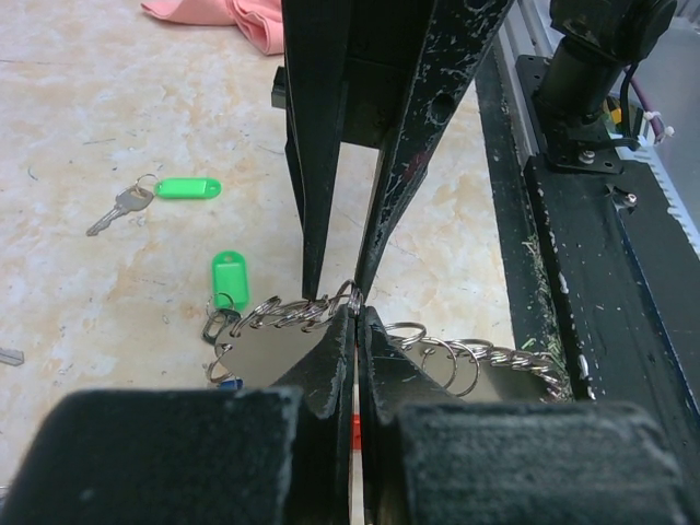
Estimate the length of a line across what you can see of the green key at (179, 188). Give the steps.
Actual size ≈ 4.9 cm
Opposite edges: (154, 188), (221, 188)
Apparent size = 221 - 154 = 67 px
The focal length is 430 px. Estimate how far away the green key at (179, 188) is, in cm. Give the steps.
Depth = focal length · actual size / apparent size = 430 · 4.9 / 67 = 31.4 cm
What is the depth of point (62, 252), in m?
0.283
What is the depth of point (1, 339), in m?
0.243
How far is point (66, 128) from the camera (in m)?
0.358
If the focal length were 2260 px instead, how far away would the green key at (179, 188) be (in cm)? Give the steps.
Depth = focal length · actual size / apparent size = 2260 · 4.9 / 67 = 165.3 cm
